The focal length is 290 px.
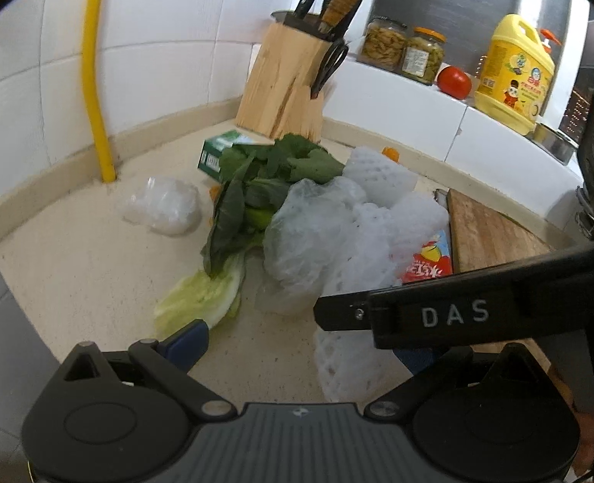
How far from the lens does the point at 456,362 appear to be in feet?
0.247

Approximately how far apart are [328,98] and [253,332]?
495 mm

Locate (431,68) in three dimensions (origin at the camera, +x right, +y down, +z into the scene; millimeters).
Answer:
(262, -344, 441)

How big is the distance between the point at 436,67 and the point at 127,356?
62.9 centimetres

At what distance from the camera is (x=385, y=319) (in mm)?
82

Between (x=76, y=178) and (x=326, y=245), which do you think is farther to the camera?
(x=76, y=178)

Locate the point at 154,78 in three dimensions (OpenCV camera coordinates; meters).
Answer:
(-0.217, -0.252, 0.345)

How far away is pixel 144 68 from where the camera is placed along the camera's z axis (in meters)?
0.318

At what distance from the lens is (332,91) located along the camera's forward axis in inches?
20.34

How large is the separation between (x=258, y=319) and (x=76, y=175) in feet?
0.991

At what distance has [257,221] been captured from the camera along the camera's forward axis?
0.696 feet

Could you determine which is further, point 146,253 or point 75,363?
point 146,253

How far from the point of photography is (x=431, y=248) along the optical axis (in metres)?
0.252

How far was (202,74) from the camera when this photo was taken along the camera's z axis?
439 mm

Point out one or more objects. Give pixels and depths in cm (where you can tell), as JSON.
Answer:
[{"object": "crumpled clear bag", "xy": [301, 236]}, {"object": "yellow pipe", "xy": [93, 86], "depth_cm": 24.2}, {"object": "beige desk", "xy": [86, 267], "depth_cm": 20.3}, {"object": "pale cabbage leaf", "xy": [197, 297], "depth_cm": 18.5}, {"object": "knife block", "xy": [286, 82], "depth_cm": 42.4}, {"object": "wooden board", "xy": [489, 231], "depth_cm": 35.1}]

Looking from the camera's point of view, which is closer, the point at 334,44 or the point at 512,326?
the point at 512,326

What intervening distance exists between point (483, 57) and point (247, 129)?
21.62 inches

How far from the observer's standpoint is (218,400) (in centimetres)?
6.1
